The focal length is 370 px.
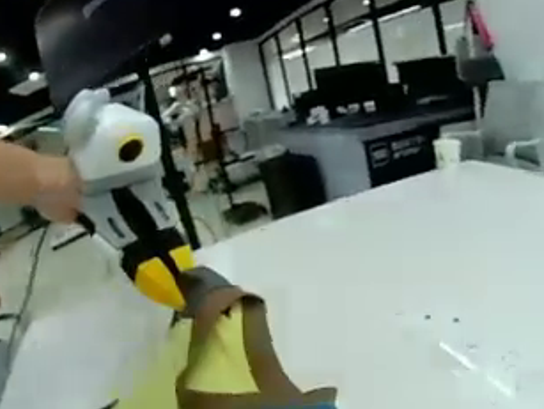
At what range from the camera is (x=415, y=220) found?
0.654m

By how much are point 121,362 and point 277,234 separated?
0.401 meters

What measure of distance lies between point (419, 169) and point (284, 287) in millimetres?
2077

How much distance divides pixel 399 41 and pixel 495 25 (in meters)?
2.021

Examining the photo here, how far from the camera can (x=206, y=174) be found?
4912 mm

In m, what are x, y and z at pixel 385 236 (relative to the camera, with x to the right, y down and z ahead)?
(0.192, 0.051, 0.616)

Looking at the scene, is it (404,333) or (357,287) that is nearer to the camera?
(404,333)

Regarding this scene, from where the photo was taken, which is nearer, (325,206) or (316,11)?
(325,206)

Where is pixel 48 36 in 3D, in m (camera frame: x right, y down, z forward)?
(-0.638, -0.511, 0.861)

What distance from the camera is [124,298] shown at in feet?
2.106

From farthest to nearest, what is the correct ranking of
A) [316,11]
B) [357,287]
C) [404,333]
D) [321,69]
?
[316,11]
[321,69]
[357,287]
[404,333]

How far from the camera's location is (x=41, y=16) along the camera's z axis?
0.868 m

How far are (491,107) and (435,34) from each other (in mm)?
1792

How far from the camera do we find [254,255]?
674 mm

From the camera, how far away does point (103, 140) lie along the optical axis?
0.926 feet

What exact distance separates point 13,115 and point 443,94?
21.465 feet

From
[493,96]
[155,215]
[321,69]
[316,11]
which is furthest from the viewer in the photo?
[316,11]

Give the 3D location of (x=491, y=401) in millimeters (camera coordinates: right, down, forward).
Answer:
(186, 161, 245)

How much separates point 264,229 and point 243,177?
4028 mm

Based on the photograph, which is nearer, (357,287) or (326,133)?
(357,287)

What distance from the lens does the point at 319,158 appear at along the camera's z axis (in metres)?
2.704

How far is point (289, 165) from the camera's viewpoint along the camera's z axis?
2904mm

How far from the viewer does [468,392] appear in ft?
0.863
